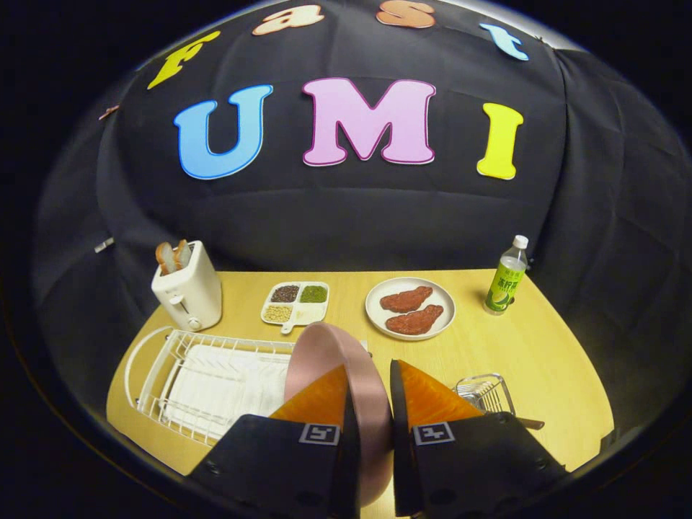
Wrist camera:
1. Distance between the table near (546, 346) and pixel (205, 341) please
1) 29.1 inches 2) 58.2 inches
1
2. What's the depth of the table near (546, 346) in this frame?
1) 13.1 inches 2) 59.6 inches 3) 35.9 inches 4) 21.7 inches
1
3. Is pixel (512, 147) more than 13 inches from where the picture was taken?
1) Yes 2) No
1
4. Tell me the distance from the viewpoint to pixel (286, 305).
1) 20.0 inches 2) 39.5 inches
1
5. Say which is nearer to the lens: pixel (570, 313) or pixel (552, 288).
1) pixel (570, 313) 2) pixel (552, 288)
1
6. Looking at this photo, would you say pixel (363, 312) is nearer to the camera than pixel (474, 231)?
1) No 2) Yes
2
